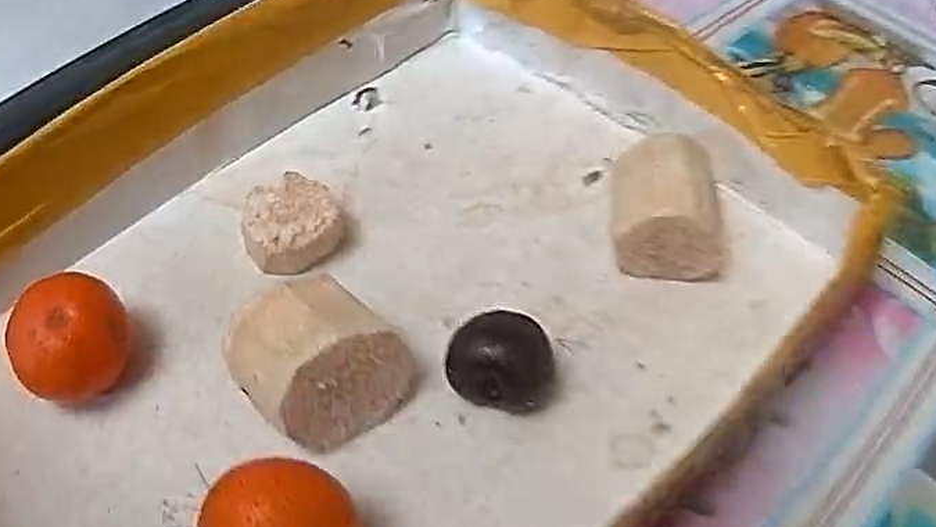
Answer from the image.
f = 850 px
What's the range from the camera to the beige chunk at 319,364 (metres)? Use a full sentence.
Seen from the camera, the beige chunk at 319,364 lies at a depth of 0.192 m.
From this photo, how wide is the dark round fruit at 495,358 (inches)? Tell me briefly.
The dark round fruit at 495,358 is roughly 1.0 in across.
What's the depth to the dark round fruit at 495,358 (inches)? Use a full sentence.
The dark round fruit at 495,358 appears at a camera distance of 7.9 in.
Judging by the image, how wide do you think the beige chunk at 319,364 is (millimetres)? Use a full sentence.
A grasp on the beige chunk at 319,364 requires a jaw opening of about 35 mm.
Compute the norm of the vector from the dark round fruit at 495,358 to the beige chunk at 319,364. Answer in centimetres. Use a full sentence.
Between the dark round fruit at 495,358 and the beige chunk at 319,364, the distance is 4.2 cm.
